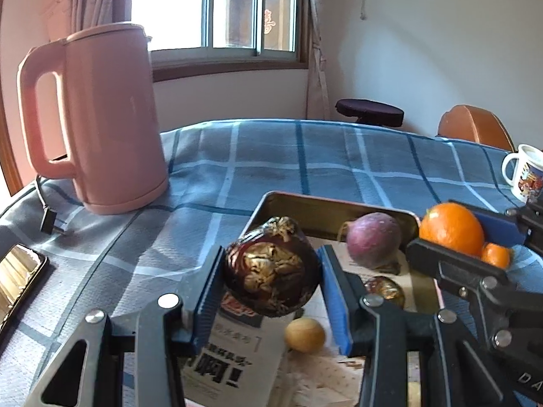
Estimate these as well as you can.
[request] In terms of actual physical length, which is longer, the dark brown mangosteen or the small yellow fruit seen at (304,334)?
[reply] the dark brown mangosteen
[request] Does the pink kettle lie farther from the camera than the dark brown mangosteen, or closer to it?
[reply] farther
[request] Within the camera frame, is the dark brown mangosteen situated up or down from the pink kettle?
[reply] down
[request] On the image's horizontal axis, does the pink kettle fall left or right of the dark brown mangosteen?
[reply] left
